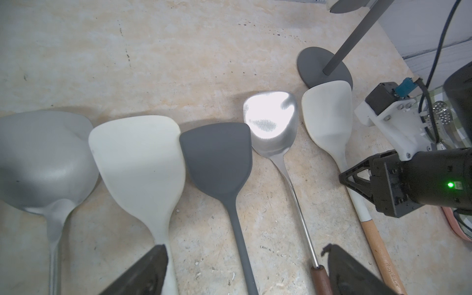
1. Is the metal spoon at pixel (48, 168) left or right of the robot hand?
Left.
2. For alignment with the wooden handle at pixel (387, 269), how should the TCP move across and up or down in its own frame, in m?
You'd move 0.216 m to the right and 0.162 m down.
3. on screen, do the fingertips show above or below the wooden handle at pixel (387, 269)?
The fingertips appear above the wooden handle at pixel (387, 269) in the image.
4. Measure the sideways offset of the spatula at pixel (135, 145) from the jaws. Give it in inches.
Estimate: 4.6 in to the left.
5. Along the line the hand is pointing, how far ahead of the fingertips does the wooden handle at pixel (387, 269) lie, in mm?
84 mm or so.
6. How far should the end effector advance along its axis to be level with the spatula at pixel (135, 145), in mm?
I'd say 104 mm.
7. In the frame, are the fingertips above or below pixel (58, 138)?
In the frame, the fingertips are below pixel (58, 138).
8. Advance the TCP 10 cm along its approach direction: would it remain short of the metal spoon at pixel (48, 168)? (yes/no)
no
